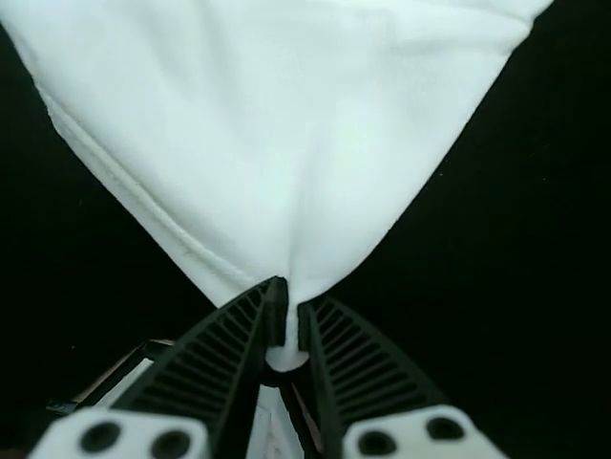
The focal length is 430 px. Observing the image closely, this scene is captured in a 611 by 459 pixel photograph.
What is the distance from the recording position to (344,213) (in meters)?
0.143

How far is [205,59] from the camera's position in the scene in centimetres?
14.1

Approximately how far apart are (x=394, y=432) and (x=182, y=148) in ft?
0.358

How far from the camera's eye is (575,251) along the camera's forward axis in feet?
0.580

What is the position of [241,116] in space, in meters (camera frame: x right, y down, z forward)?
(-0.020, -0.036, 0.145)

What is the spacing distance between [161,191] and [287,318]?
6.0 cm

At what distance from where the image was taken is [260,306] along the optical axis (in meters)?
0.120

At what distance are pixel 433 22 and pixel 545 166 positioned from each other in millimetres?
70

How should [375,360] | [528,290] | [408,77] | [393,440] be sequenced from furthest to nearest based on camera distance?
1. [528,290]
2. [408,77]
3. [375,360]
4. [393,440]

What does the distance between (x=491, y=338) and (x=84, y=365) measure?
189 mm

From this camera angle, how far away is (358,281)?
0.604 feet

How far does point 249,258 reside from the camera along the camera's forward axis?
0.476 ft

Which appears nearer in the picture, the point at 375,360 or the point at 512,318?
the point at 375,360

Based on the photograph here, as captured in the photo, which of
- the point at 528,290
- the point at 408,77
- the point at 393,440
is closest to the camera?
the point at 393,440

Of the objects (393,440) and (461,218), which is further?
(461,218)

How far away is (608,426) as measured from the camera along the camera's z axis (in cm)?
21.4

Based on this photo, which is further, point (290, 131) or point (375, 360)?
point (290, 131)

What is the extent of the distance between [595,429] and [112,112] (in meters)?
0.261

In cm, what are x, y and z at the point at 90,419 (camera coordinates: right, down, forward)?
(-3.6, 3.3, 7.4)

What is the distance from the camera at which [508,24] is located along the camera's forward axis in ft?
0.455

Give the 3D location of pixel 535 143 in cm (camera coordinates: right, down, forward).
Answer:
(8.5, -2.9, 16.0)

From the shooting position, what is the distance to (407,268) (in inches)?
7.13
